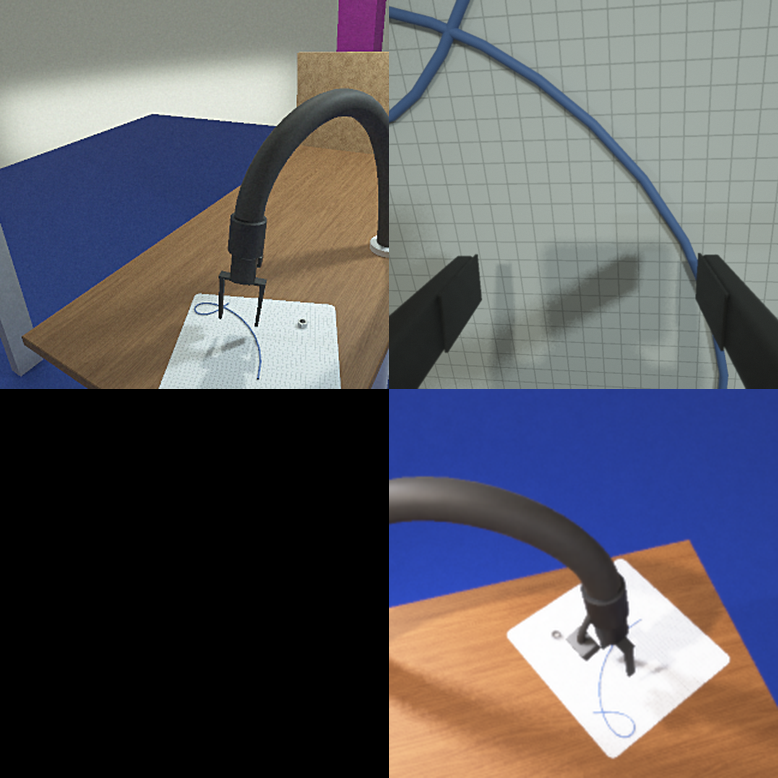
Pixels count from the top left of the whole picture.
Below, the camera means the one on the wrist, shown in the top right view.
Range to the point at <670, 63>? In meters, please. About 0.125 m.
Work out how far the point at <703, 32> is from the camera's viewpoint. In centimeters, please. About 12.0 cm.
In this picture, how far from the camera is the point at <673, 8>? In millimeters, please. About 119 mm.
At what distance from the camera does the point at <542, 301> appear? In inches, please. About 6.6 in.
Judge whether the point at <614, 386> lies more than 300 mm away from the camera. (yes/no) No.
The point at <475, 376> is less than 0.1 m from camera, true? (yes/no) No.
